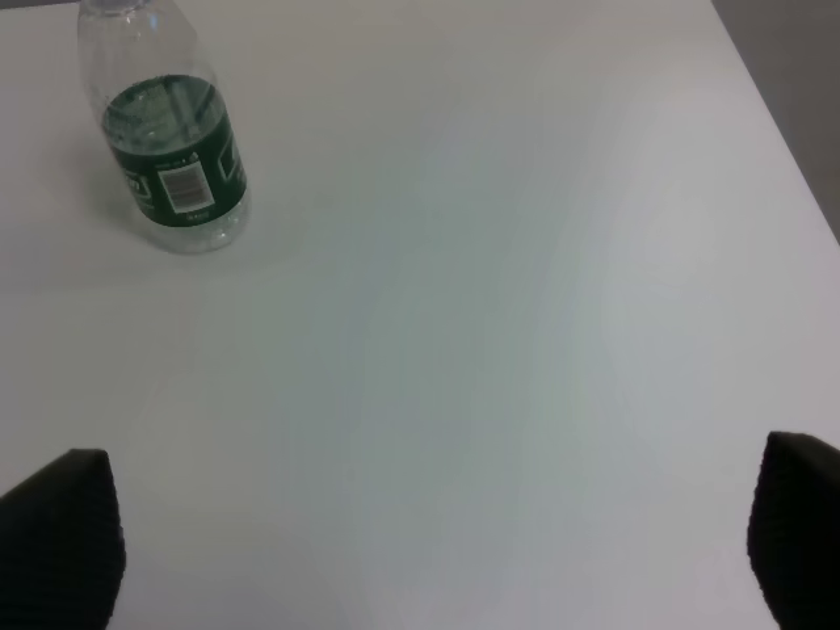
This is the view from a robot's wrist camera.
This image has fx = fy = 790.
For the bottle seen at (173, 151), what's the left/right correction for the gripper (inches)? -> left: 4.6
Depth estimate for the bottle seen at (173, 151), please. In inches, please. Number only. -> 14.8
